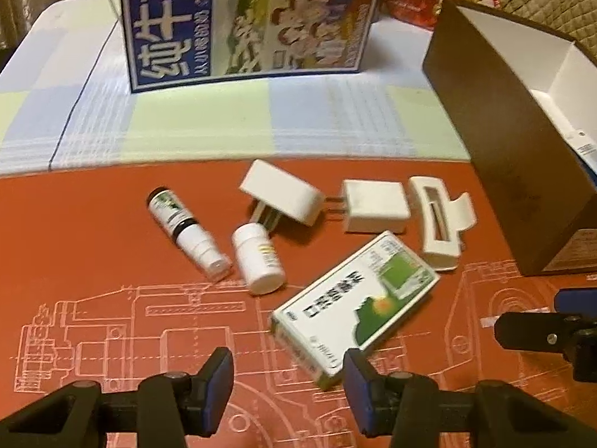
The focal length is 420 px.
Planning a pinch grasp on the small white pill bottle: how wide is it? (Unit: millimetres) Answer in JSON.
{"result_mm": 27}

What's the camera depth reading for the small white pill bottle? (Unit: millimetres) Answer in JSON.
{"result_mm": 281}

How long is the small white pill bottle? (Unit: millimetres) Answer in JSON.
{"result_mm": 53}

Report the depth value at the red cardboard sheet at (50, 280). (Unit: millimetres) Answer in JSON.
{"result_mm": 284}

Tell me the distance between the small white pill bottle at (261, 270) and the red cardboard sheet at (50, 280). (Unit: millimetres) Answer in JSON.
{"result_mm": 165}

